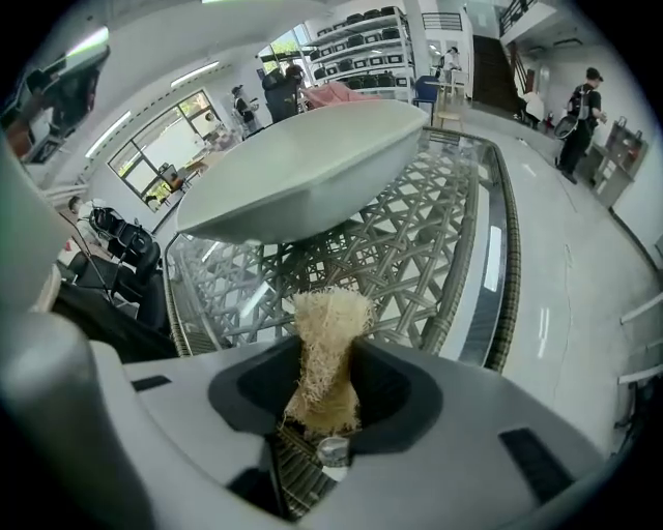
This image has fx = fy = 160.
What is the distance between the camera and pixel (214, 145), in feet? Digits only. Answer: 5.3
